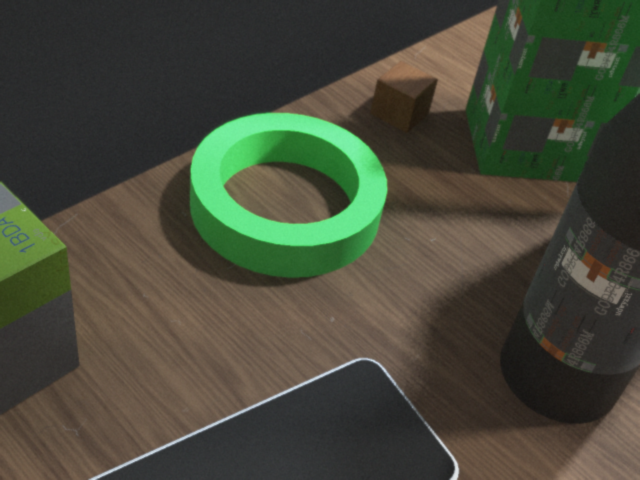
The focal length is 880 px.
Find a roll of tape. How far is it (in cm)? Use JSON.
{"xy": [283, 240], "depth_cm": 44.3}
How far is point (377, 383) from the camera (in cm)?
40.9
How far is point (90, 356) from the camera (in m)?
0.409
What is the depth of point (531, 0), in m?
0.465
